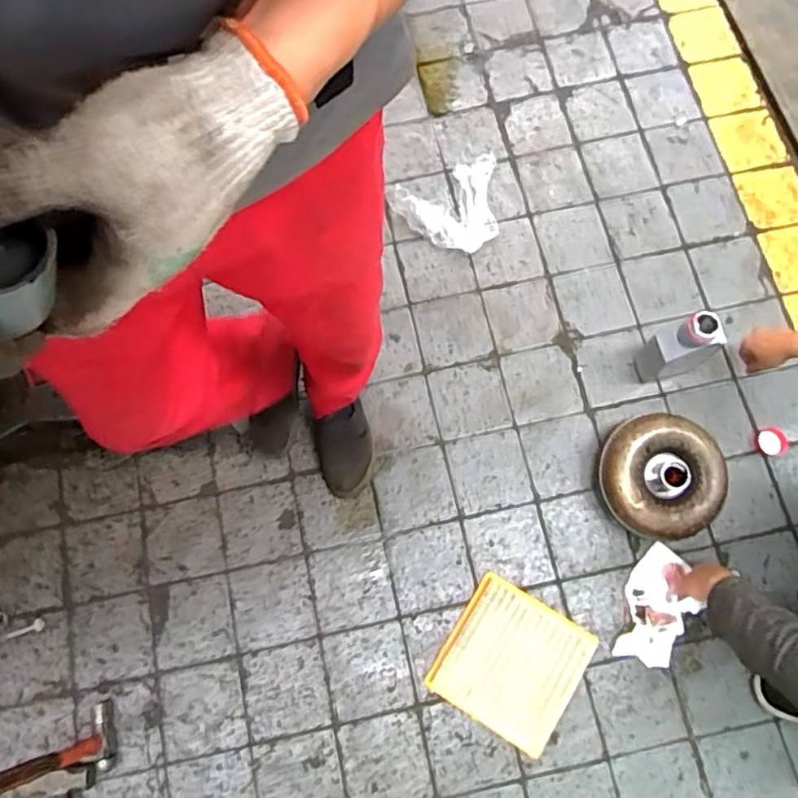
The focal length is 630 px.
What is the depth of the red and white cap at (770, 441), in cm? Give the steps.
Edges: (754, 442), (789, 442)
True size ≈ 6.9 cm
Size in pixels = 789 − 754 = 35 px
Distance = focal length × true size ÷ size in pixels = 630 × 6.9 ÷ 35 = 124.2 cm
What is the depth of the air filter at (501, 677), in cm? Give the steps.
Edges: (547, 605), (477, 722)
True size ≈ 24.5 cm
Size in pixels = √((547 − 477)² + (722 − 605)²) = 136 px
Distance = focal length × true size ÷ size in pixels = 630 × 24.5 ÷ 136 = 113.5 cm
